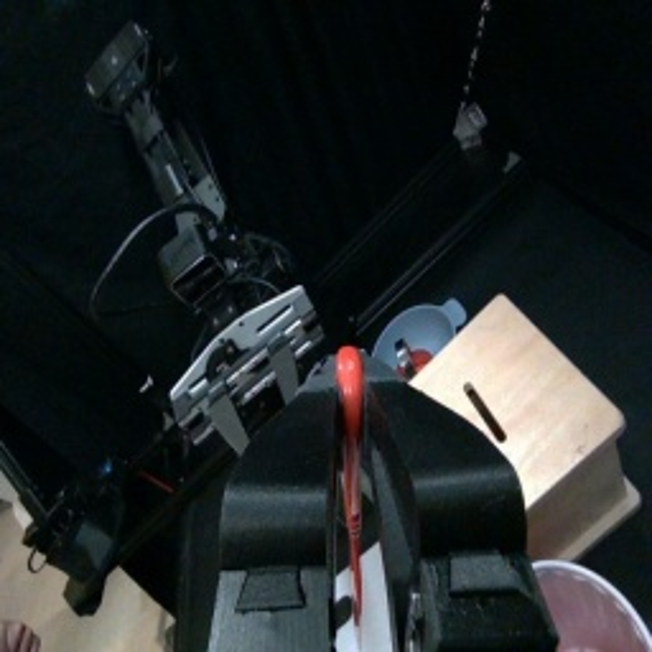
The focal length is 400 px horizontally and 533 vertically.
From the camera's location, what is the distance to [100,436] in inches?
32.95

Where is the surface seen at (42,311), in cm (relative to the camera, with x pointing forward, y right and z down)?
(72.2, -51.5, -2.1)

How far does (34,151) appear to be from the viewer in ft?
2.04

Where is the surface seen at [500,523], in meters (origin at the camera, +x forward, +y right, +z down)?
(0.070, 0.031, 0.026)

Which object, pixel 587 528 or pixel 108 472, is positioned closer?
pixel 587 528

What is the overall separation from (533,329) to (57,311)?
2.536 ft

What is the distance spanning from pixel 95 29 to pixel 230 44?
19.3 centimetres

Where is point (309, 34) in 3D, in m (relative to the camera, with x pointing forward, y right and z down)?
(0.645, -0.024, -0.357)

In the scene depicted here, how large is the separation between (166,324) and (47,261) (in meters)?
0.21

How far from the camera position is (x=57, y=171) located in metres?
0.64

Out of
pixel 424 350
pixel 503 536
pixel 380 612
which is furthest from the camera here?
pixel 424 350

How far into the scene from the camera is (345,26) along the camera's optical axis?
25.62 inches

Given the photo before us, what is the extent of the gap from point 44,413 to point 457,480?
913 mm

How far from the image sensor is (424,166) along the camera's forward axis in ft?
2.55

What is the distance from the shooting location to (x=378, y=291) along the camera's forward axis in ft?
2.30

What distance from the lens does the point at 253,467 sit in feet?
0.26

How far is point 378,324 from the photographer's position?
66.4cm

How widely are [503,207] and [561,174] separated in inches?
3.59

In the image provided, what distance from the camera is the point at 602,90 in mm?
427

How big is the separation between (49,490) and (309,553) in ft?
3.12

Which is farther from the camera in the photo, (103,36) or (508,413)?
(103,36)

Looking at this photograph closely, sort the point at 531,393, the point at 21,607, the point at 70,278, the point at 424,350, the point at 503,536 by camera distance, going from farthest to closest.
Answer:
the point at 21,607, the point at 70,278, the point at 424,350, the point at 531,393, the point at 503,536
